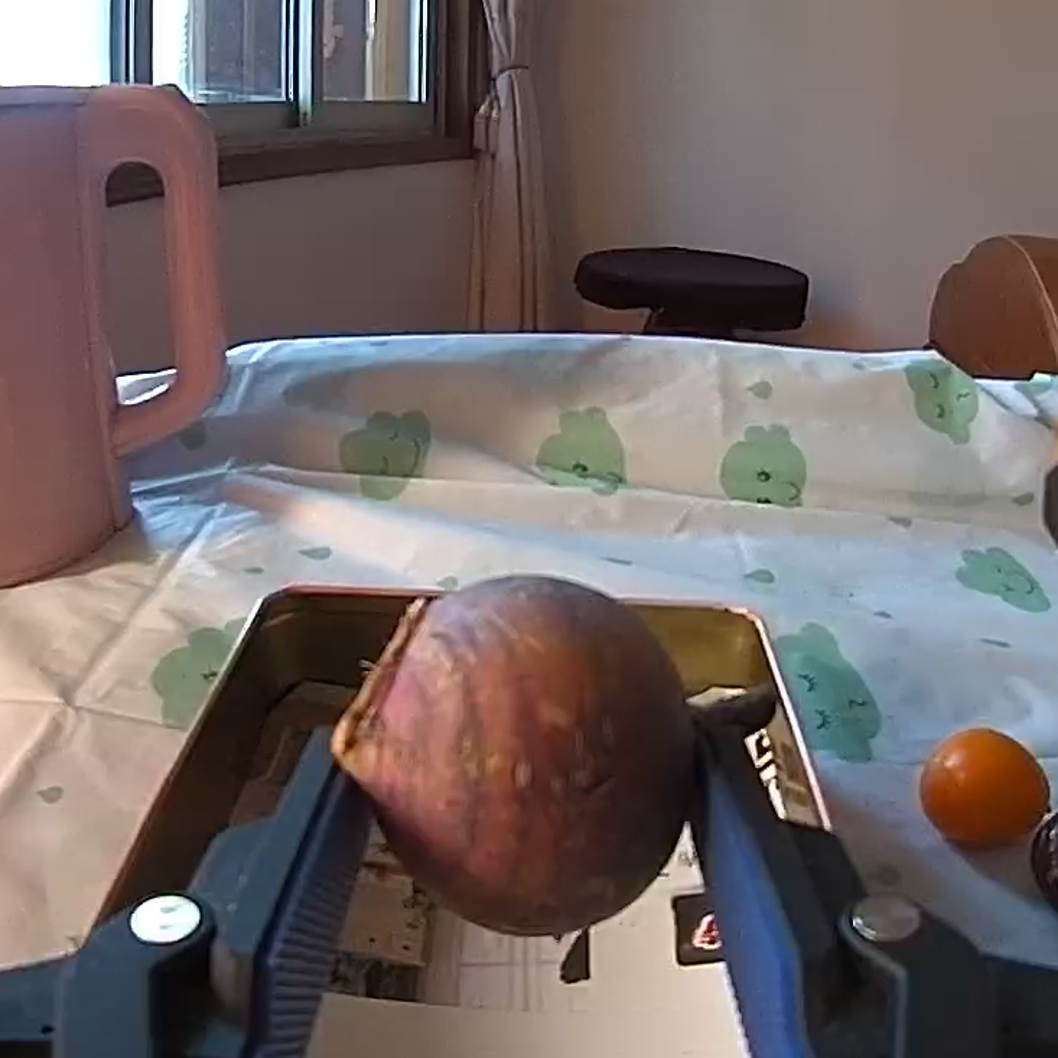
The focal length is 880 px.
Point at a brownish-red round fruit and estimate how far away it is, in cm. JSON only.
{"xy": [517, 735], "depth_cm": 9.8}
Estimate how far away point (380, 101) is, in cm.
195.3
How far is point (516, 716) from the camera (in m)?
0.10
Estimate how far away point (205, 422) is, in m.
0.44
